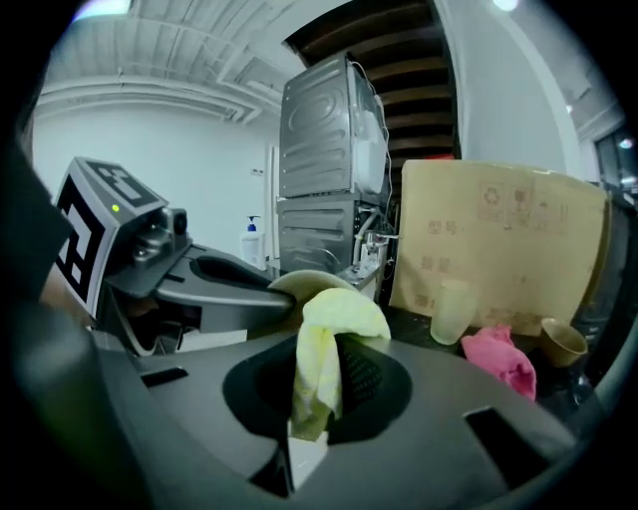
Input: Depth reading at the crumpled yellow cloth at (x=334, y=324)?
Output: It's about 0.077 m away.
Input: Is the point at (x=227, y=298) more than 0.03 m from where the picture was taken?
Output: yes
Input: I need to know if the point at (x=284, y=316) is closer than 0.08 m to the camera.
Output: no
Input: From where the camera sits, does the point at (x=246, y=163) lie nearer than the point at (x=425, y=212)?
Output: no
Input: The point at (x=314, y=231) vs the point at (x=219, y=145), which is nearer the lens?
Output: The closer one is the point at (x=314, y=231).
Input: Tell me the distance between the point at (x=314, y=231) and the crumpled yellow cloth at (x=334, y=324).
Output: That's roughly 0.670 m.
Input: Between the point at (x=284, y=316) and the point at (x=425, y=212), how far is it?
Output: Straight line: 0.296 m.
Input: I want to know how far the point at (x=197, y=147) is from the camera.
Output: Roughly 1.350 m from the viewpoint.
